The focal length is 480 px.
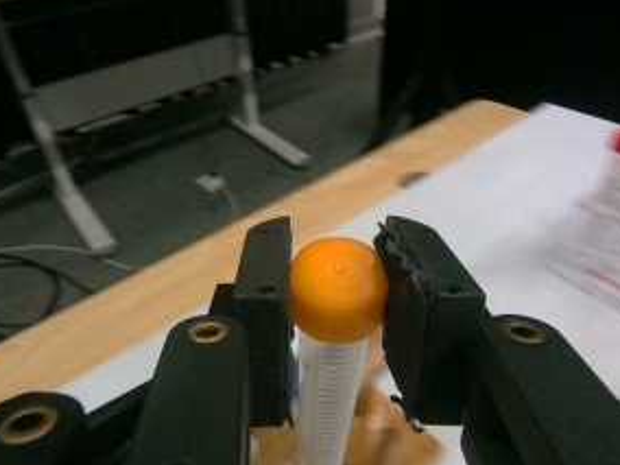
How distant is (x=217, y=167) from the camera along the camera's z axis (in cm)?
176.3

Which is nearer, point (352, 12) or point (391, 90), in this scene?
point (391, 90)

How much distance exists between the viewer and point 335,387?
110 millimetres

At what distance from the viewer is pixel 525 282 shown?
15.76 inches

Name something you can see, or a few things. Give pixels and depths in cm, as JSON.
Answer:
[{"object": "orange-cap tube", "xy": [335, 350], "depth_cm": 9.7}]

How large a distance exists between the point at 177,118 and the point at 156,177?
17.06 inches

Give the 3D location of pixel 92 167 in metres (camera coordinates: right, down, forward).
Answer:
(-0.842, -0.253, 1.807)

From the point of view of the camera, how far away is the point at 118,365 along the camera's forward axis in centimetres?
34.7

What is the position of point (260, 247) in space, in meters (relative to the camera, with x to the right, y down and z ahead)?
(-0.010, 0.003, 0.091)

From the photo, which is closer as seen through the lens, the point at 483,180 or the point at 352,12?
the point at 483,180

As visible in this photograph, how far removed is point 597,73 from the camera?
3.616 ft

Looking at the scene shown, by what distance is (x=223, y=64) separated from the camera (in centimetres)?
178.5

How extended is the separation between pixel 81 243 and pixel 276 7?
148.9 centimetres

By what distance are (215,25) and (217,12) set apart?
0.174 ft

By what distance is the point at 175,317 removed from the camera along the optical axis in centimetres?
40.8

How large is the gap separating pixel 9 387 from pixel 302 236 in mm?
285

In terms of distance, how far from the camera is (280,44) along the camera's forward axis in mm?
2400

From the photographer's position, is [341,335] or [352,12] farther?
[352,12]
